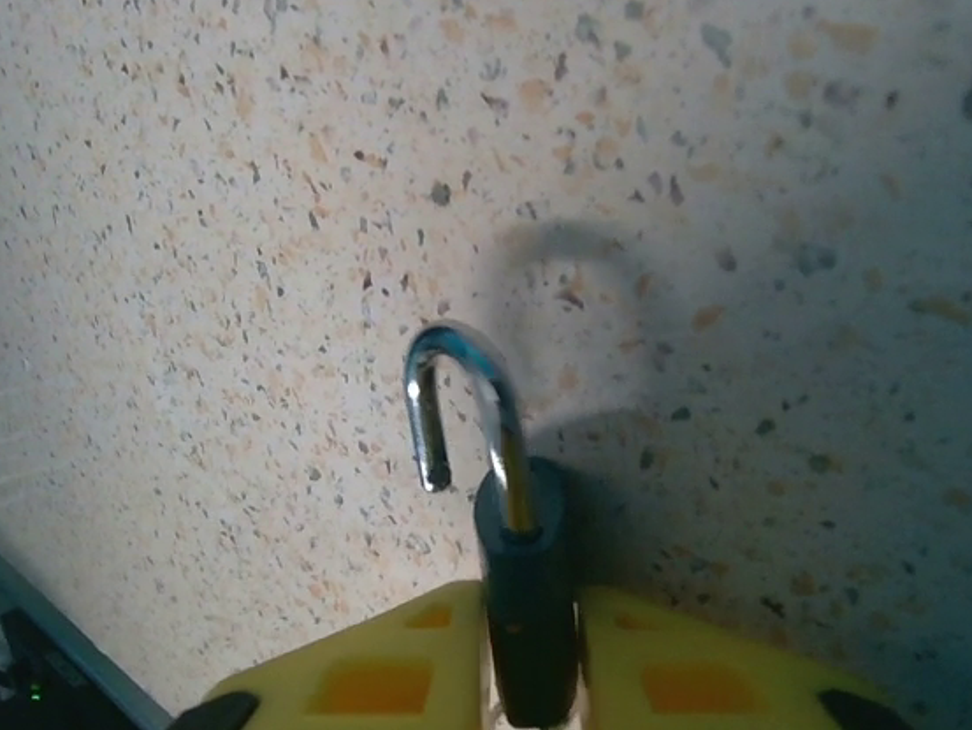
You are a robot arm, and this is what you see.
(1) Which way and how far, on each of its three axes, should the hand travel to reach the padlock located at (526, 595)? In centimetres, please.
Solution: 0.1cm to the left, then 1.0cm up, then 0.6cm back
